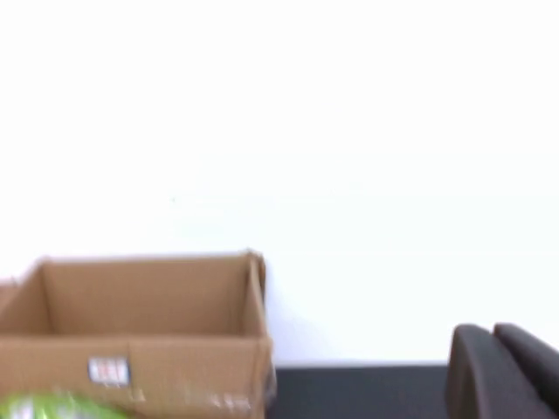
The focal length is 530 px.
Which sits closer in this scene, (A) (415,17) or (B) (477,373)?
(B) (477,373)

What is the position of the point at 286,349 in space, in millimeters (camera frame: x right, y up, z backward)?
(11, -178, -732)

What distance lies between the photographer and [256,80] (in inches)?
23.08

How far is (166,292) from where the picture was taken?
659 mm

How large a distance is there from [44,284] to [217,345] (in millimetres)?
280

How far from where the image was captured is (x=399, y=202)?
64.5cm

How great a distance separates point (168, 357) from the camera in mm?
492

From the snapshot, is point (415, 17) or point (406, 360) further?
point (406, 360)

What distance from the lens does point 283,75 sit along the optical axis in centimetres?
58.5

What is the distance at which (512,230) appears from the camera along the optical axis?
2.166ft

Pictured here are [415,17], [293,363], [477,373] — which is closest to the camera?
[477,373]

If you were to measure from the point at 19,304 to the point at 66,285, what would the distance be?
6.8 centimetres

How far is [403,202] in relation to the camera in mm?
645

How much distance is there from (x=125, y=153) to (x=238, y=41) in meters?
0.183

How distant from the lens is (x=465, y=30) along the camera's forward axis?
1.873 feet

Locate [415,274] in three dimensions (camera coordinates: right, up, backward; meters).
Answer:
(0.177, -0.069, -0.685)

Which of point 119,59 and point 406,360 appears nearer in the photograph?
point 119,59

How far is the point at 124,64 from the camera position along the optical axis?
57.8cm

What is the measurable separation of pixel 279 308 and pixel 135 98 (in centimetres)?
32.0

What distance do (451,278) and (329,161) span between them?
0.227 meters

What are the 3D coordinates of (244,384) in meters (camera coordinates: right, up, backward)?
(-0.032, -0.155, -0.503)

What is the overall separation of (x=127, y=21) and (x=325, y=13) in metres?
0.209

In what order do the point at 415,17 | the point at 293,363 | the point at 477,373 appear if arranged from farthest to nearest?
the point at 293,363, the point at 415,17, the point at 477,373
